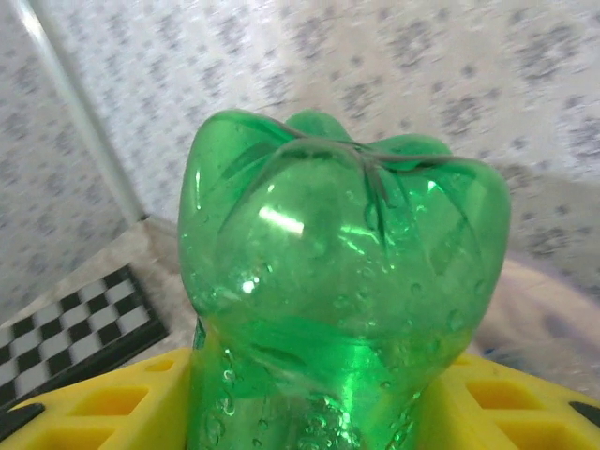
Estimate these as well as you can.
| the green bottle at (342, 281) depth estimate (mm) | 59 |
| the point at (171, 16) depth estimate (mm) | 497 |
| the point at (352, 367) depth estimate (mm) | 62 |
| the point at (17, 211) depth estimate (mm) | 708 |
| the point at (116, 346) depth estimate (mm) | 582 |
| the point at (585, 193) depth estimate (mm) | 353 |
